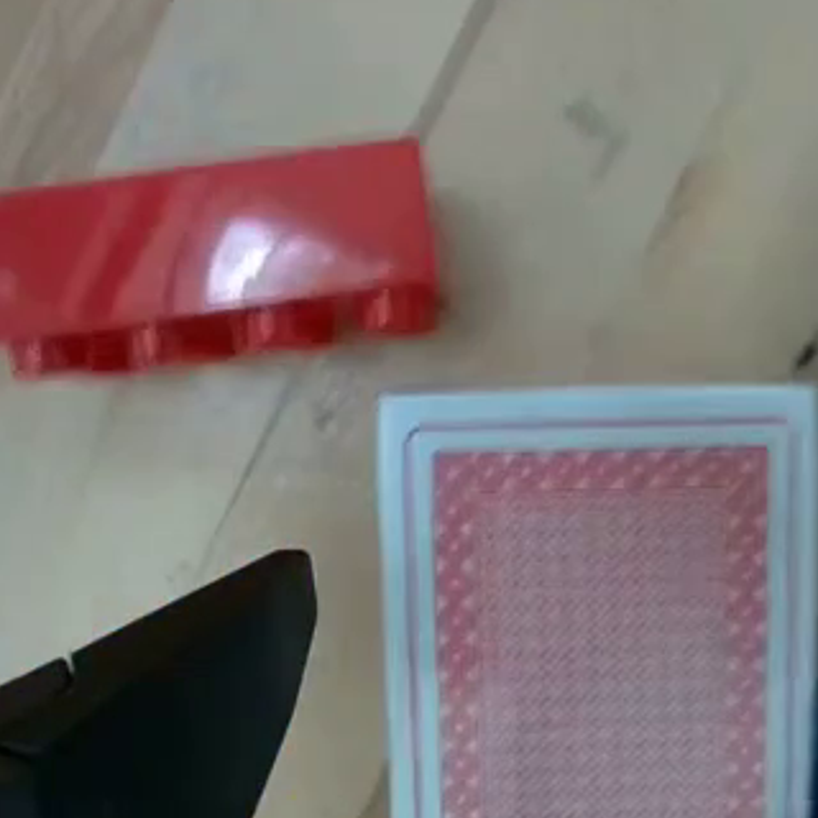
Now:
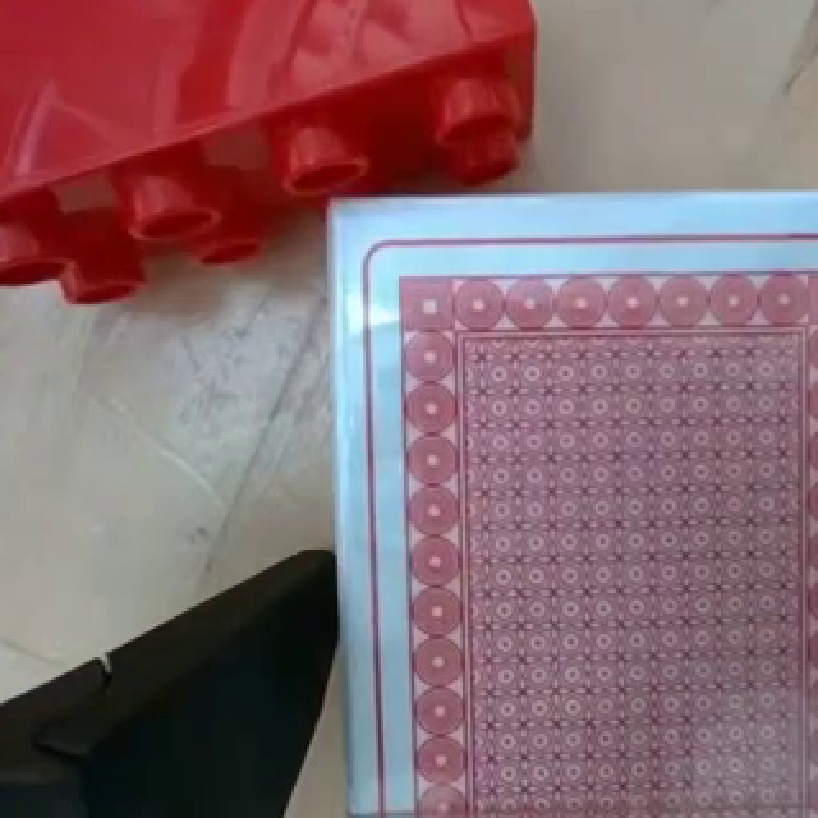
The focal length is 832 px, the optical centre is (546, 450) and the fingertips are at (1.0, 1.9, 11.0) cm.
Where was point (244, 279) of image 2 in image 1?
[222, 364]
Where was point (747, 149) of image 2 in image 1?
[622, 293]
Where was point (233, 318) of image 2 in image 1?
[215, 396]
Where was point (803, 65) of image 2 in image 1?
[666, 230]
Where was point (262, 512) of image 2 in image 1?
[234, 550]
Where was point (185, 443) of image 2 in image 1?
[174, 496]
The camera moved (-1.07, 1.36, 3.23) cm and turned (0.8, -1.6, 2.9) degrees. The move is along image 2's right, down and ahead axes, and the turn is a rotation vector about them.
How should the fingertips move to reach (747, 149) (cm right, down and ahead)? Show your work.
Match in image 1: (622, 293)
Lens distortion: small
Corrected for the turn = (622, 293) rotated by (-0.8, 1.6, -2.9) degrees = (637, 300)
Parallax in y = 300 - 149 = 151 px
Pixels from centre = 300 - 450 = -150 px
Depth = (focal length * move down - pixels from centre * move ahead) / parallax = (832 * 1.36 - (-150) * 3.23) / 151 = (1131.52 - (-484.5)) / 151 = 1616.02 / 151 = 10.7 cm
Right of the camera = (x - centre x) * depth / focal length = (747 - 546) * 10.7 / 832 = 2.6 cm
Down from the camera = (y - centre y) * depth / focal length = (149 - 450) * 10.7 / 832 = -3.9 cm
From the fingertips = (right, down, depth) - fingertips = (2.6, -3.9, 10.7) - (1.0, 1.9, 11.0) = (1.6, -5.8, -0.3) cm
Between the fingers? no
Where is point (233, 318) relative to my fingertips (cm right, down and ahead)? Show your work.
Match in image 1: (215, 396)
Lens distortion: small
Corrected for the turn = (215, 396) rotated by (-0.8, 1.6, -2.9) degrees = (240, 424)
Parallax in y = 424 - 318 = 106 px
Pixels from centre = 424 - 450 = -26 px
Depth = (focal length * move down - pixels from centre * move ahead) / parallax = (832 * 1.36 - (-26) * 3.23) / 106 = (1131.52 - (-83.98)) / 106 = 1215.5 / 106 = 11.5 cm
Right of the camera = (x - centre x) * depth / focal length = (233 - 546) * 11.5 / 832 = -4.3 cm
Down from the camera = (y - centre y) * depth / focal length = (318 - 450) * 11.5 / 832 = -1.8 cm
From the fingertips = (right, down, depth) - fingertips = (-4.3, -1.8, 11.5) - (1.0, 1.9, 11.0) = (-5.3, -3.7, 0.5) cm
Between the fingers? no
